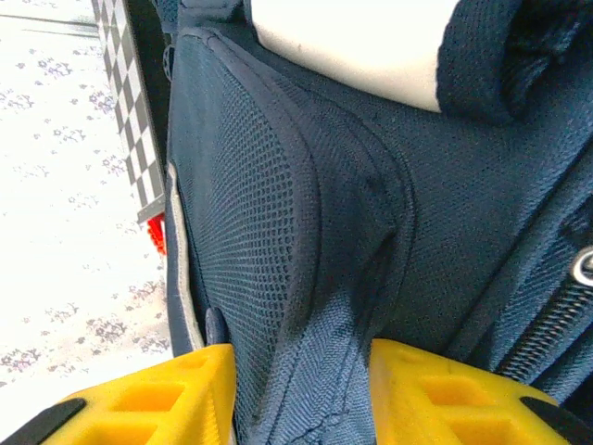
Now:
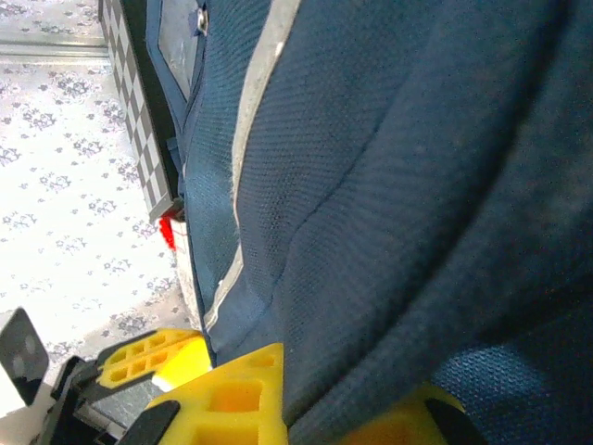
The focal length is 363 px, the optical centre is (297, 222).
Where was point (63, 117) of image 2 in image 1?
[42, 100]
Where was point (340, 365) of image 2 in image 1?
on the gripper
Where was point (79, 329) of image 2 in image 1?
[51, 336]
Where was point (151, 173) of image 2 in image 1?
[144, 171]
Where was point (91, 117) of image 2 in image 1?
[74, 102]
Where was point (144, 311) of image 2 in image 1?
[124, 317]
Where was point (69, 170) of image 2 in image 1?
[46, 159]
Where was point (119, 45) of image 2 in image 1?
[114, 25]
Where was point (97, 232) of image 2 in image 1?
[77, 229]
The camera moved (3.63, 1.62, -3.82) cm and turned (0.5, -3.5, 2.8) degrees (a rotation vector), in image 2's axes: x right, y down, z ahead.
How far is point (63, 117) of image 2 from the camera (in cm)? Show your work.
In image 1: (42, 100)
Lens distortion: small
With the camera's turn undone = (42, 100) rotated by (-0.5, 3.5, -2.8) degrees = (69, 120)
Disparity in x = 69 - 63 = 6 px, too small to triangulate
Depth by eye: about 66.3 cm
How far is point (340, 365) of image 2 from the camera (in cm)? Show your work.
In image 1: it moves with the camera, so can't triangulate
Depth by eye: about 6.4 cm
